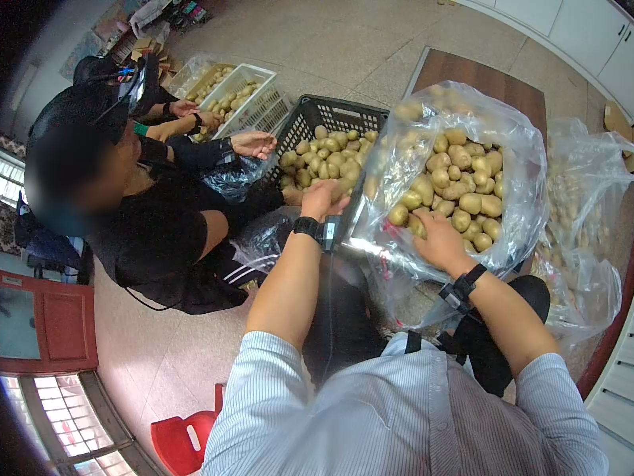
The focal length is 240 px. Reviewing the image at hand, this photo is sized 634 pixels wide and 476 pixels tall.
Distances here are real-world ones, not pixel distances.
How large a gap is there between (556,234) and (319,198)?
31.35 inches

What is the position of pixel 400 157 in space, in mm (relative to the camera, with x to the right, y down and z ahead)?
(197, -196, 543)

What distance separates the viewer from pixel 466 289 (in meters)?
0.368

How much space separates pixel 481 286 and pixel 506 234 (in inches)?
7.87

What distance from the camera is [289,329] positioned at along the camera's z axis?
13.20 inches

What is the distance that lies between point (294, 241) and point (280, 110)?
0.933 m

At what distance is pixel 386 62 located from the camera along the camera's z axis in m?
1.086

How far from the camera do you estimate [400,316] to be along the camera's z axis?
80.4cm

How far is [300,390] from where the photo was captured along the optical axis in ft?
0.861

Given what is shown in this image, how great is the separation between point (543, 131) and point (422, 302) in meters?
0.813

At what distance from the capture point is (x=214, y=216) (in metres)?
0.531

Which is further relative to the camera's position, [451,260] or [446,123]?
[446,123]

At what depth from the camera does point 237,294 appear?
0.668 m

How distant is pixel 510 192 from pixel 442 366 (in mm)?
433

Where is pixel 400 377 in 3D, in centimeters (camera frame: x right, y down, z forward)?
(11.7, 20.8, 30.2)

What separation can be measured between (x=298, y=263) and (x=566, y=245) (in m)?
0.878

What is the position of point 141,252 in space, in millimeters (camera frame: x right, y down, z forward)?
(-488, 37, 541)

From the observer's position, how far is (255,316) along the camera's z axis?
33.9 centimetres

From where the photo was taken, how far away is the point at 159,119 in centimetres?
86.5
